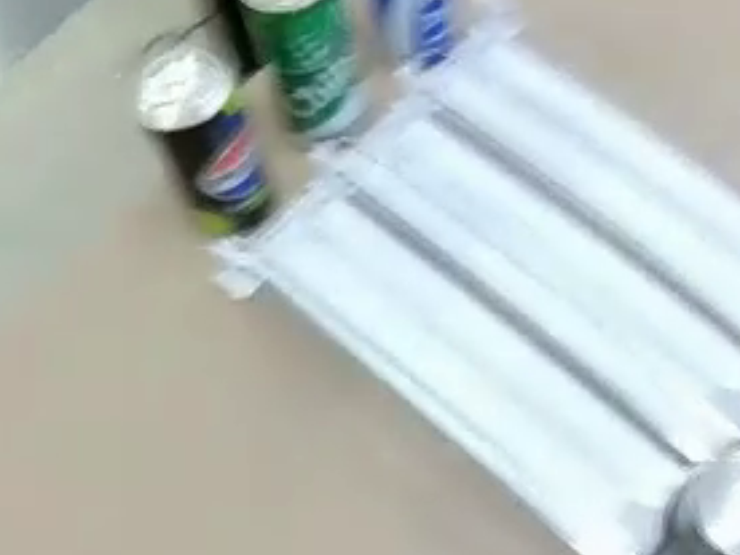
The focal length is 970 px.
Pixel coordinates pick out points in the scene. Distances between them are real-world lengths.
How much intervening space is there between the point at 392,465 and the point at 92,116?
1.420 meters

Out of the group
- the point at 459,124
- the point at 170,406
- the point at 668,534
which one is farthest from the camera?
the point at 459,124

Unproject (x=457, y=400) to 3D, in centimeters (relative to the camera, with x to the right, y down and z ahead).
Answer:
(4.7, 6.5, 51.0)

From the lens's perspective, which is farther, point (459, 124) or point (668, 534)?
point (459, 124)

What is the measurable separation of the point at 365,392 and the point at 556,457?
0.109m

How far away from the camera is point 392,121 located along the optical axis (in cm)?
59.3

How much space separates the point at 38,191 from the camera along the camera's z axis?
1.702m

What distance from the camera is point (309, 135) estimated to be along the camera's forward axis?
57.7 centimetres

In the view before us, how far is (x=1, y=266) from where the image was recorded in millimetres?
1641

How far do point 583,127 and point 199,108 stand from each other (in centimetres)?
23.7

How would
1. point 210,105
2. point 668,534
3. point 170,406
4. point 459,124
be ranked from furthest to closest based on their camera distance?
point 459,124, point 170,406, point 210,105, point 668,534

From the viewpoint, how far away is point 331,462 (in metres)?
0.510

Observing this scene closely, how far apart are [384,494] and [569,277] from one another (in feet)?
0.523

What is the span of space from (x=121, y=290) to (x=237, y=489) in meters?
0.146

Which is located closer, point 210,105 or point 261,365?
point 210,105

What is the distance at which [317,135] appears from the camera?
0.576 m

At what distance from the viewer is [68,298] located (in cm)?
57.1

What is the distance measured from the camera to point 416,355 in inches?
20.65

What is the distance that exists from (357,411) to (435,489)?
6.1 cm

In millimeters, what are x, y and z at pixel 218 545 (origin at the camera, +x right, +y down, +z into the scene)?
(-80, 142, 495)

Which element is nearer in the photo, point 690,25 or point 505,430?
point 505,430

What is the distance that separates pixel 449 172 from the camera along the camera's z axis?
57.4 centimetres

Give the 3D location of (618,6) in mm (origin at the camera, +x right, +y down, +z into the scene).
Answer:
(167, -183, 621)
